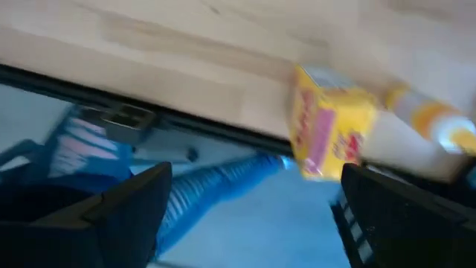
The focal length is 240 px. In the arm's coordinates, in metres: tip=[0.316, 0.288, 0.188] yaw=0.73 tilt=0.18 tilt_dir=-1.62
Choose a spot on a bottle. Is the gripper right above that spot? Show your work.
Bottle: at (435, 119)
Where the gripper would land: (267, 71)
Offset right in the picture: about 0.147 m
Offset up in the picture: about -0.017 m
Picture right, in the arm's axes = (cos(yaw), sin(yaw)) = (cos(0.73), sin(0.73)) = (0.745, 0.667)
Picture up, in the arm's axes = (-sin(yaw), cos(yaw)) = (-0.667, 0.745)
Move = offset right * picture right + offset up * picture up = 0.147 * (0.745, 0.667) + (-0.017) * (-0.667, 0.745) = (0.121, 0.085) m
New position = tip + move = (0.316, 0.288) + (0.121, 0.085) = (0.437, 0.373) m
Length of the move = sqrt(0.121^2 + 0.085^2) = 0.148 m
Lined up (within 0.02 m)? 0.148 >= 0.02, so no
